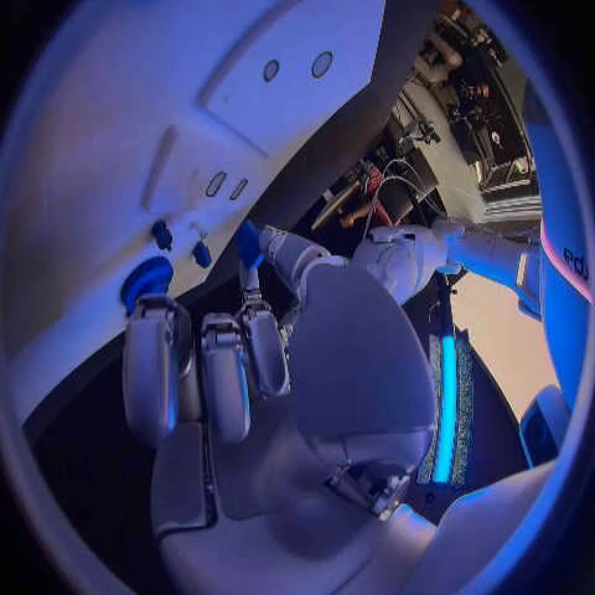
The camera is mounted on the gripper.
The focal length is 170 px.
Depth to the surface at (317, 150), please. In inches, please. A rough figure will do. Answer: 9 in
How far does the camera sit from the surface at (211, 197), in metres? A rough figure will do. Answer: 0.13 m
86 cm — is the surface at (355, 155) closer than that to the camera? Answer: yes
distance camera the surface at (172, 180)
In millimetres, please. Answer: 82 mm
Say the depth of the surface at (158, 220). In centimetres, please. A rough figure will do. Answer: 10 cm
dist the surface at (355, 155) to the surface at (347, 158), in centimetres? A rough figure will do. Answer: 5 cm
